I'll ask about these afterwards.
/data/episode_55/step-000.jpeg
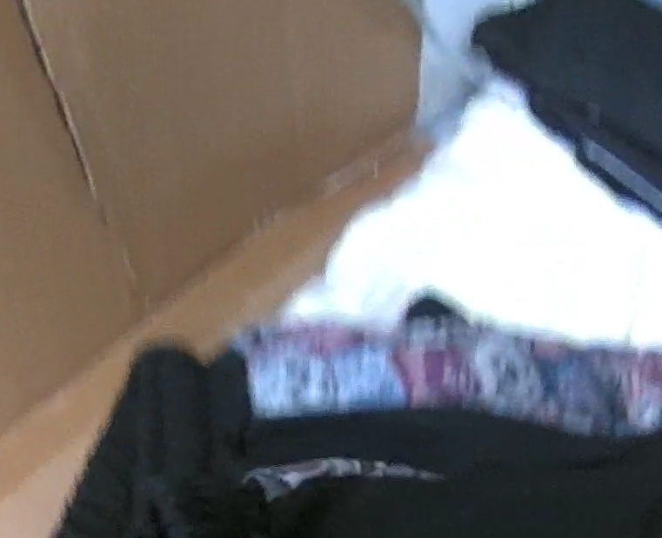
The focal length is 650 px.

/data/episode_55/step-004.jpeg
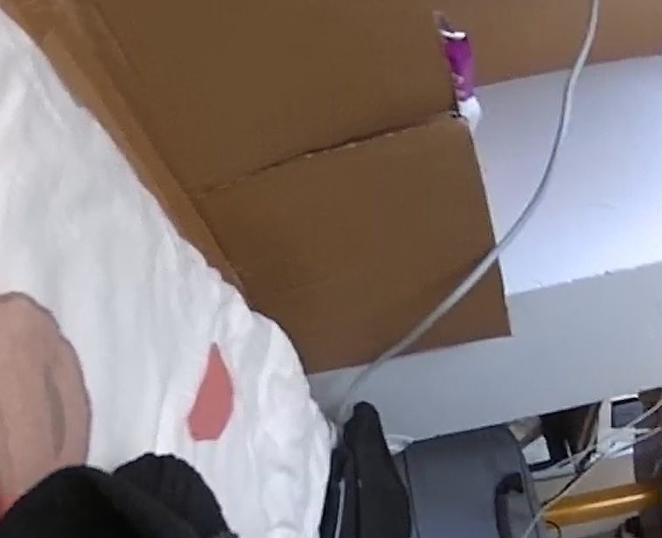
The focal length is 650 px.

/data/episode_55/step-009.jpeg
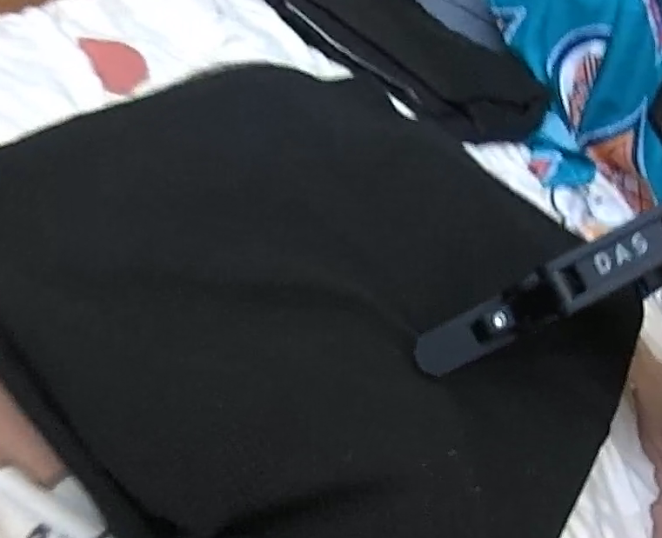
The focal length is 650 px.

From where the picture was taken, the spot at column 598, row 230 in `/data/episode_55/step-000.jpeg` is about 350 mm away.
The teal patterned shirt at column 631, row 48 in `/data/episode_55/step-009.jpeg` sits 595 mm from the camera.
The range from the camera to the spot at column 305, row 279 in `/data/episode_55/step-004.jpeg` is 534 mm.
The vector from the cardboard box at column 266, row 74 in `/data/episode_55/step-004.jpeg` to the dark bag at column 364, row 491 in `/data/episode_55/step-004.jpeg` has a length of 367 mm.
